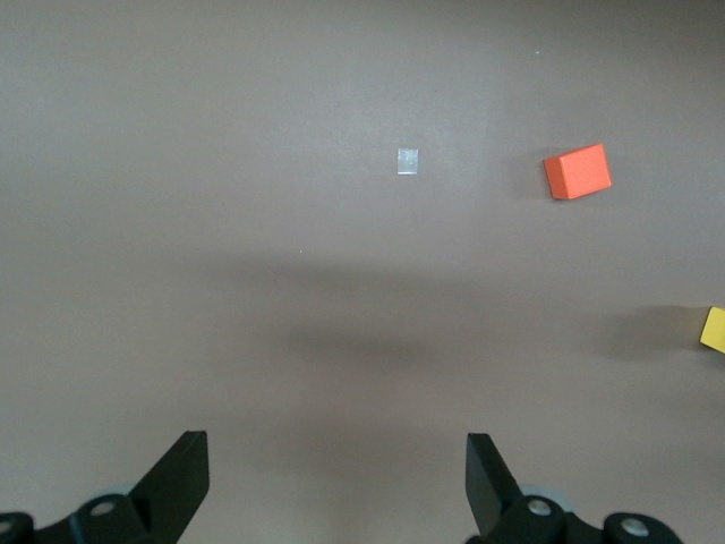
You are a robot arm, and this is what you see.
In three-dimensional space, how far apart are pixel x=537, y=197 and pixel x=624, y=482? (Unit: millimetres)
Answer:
about 423 millimetres
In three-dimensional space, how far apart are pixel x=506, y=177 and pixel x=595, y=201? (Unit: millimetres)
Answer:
about 114 millimetres
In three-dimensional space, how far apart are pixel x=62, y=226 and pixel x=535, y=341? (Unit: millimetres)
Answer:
about 628 millimetres
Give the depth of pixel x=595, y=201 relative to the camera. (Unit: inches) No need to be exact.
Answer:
about 21 inches
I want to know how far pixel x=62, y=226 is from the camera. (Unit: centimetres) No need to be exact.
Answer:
about 56 centimetres
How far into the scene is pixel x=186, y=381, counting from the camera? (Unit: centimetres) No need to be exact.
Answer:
about 60 centimetres
